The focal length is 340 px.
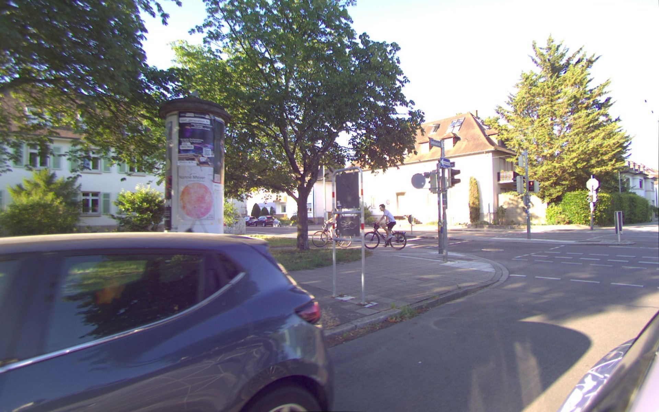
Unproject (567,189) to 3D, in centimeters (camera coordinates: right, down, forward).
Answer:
(2120, -109, 2984)

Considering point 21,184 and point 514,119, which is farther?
point 514,119

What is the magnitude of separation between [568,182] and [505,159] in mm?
6835

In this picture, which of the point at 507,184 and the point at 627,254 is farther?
the point at 507,184

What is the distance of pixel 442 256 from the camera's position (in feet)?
37.6

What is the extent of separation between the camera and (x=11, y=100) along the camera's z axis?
10.8 metres

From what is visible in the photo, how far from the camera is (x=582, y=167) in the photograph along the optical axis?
29.1m

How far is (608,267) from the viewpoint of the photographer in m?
8.68

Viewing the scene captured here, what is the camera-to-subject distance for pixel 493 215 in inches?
1340

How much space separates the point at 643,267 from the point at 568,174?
2433 cm

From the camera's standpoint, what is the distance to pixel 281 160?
672 inches

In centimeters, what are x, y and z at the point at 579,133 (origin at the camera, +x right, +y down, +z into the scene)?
(2173, -566, 2913)

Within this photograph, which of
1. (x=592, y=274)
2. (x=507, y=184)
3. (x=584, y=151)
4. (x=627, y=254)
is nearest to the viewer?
(x=592, y=274)

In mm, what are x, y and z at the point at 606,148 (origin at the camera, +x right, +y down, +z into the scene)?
(22871, -4203, 27717)

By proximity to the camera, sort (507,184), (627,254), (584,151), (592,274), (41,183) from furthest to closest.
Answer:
(507,184), (584,151), (41,183), (627,254), (592,274)

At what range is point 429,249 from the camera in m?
14.0

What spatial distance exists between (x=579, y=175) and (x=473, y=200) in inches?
348

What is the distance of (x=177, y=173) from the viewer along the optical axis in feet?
25.3

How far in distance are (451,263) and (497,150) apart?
29.3 m

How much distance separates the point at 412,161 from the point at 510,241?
25.6 m

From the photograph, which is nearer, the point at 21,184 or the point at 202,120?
the point at 202,120

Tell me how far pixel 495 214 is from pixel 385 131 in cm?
2417

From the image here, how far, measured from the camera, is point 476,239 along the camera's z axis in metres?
18.1
